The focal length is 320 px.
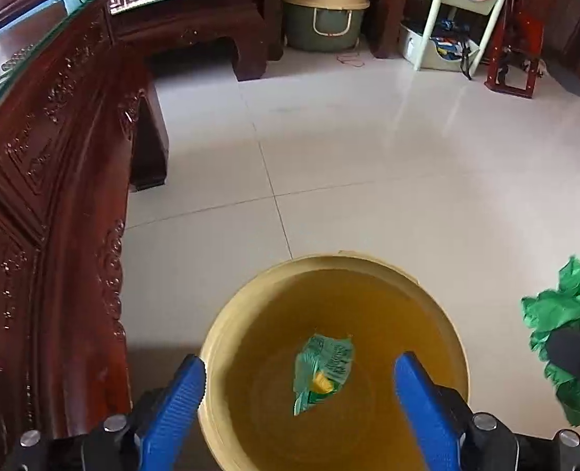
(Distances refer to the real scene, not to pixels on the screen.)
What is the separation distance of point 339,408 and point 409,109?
0.959 metres

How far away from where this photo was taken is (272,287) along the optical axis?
34.2 cm

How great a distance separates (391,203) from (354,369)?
16.49 inches

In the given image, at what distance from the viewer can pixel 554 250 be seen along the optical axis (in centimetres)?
72.5

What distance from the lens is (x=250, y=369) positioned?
1.589 feet

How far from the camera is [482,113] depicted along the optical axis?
1066mm

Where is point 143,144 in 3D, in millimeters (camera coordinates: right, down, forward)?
(-325, -211, 649)

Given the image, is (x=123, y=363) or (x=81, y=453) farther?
(x=123, y=363)

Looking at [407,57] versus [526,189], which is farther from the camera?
[407,57]

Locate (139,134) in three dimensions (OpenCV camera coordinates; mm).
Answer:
(-324, -226, 624)

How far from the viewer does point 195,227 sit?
69.4 cm

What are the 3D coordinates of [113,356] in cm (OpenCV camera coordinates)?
(-17.2, 11.0, 26.1)

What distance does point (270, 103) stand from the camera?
37.68 inches

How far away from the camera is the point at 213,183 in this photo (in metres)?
0.767

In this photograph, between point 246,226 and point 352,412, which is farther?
point 246,226

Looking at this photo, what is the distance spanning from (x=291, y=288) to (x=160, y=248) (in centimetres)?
40.6

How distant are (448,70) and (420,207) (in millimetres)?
929

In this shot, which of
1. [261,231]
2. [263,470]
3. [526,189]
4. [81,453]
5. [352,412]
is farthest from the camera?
[526,189]

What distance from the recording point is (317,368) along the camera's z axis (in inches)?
18.50

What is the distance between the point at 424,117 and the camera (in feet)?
3.243

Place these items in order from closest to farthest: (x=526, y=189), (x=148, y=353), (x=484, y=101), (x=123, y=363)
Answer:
(x=123, y=363), (x=148, y=353), (x=526, y=189), (x=484, y=101)

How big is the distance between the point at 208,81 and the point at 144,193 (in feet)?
1.734

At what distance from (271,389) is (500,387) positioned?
1.590ft
